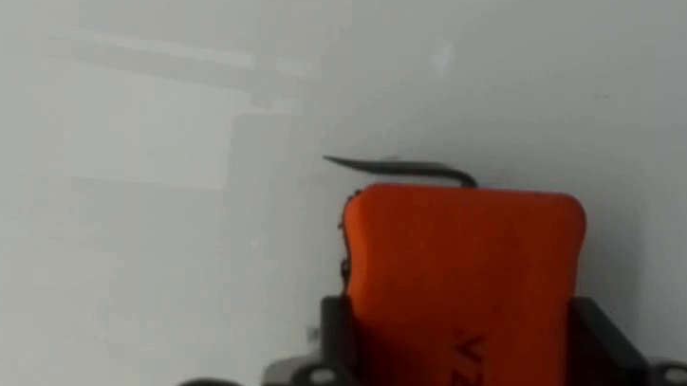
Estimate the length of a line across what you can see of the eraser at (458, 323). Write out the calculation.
Actual span ≈ 5.1 cm
Edge pixels: (345, 325), (567, 323)
Apparent span = √((567 − 345)² + (325 − 323)²) = 222 px
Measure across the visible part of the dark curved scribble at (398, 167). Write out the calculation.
Actual span ≈ 4.0 cm
Edge pixels: (323, 157), (473, 177)
Apparent span = √((473 − 323)² + (177 − 157)²) = 151 px
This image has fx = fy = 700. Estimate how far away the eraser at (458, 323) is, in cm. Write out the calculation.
Depth = focal length × actual span ÷ apparent span = 700 × 5.1 ÷ 222 = 16.1 cm
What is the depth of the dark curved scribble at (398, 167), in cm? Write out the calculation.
Depth = focal length × actual span ÷ apparent span = 700 × 4.0 ÷ 151 = 18.5 cm
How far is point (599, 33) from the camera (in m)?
0.192
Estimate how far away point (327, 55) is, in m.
0.185
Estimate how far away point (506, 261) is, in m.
0.159
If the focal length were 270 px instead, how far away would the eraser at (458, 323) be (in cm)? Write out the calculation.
Depth = focal length × actual span ÷ apparent span = 270 × 5.1 ÷ 222 = 6.2 cm
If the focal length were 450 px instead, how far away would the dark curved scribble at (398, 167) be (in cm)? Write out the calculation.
Depth = focal length × actual span ÷ apparent span = 450 × 4.0 ÷ 151 = 11.9 cm
